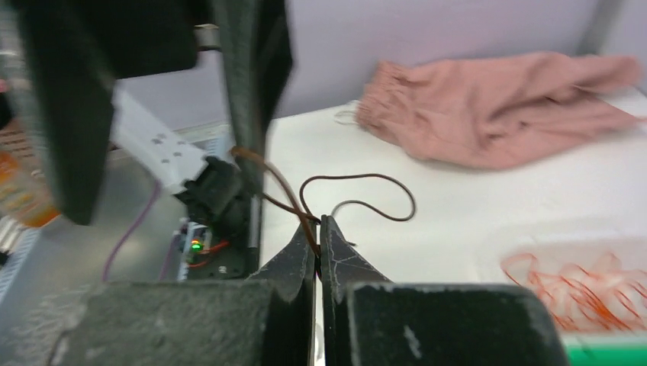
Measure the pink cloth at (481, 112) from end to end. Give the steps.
Actual size ≈ 43.3 cm
Edges: (357, 120), (610, 105)
Apparent size = sqrt((610 - 357)^2 + (120 - 105)^2) = 253 px
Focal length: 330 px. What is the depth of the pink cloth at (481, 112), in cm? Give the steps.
Distance = focal length * actual size / apparent size = 330 * 43.3 / 253 = 56.5 cm
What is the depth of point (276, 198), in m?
0.60
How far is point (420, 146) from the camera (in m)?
0.56
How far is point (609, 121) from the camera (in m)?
0.52
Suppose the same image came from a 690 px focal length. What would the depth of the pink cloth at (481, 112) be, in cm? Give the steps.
Distance = focal length * actual size / apparent size = 690 * 43.3 / 253 = 118.1 cm
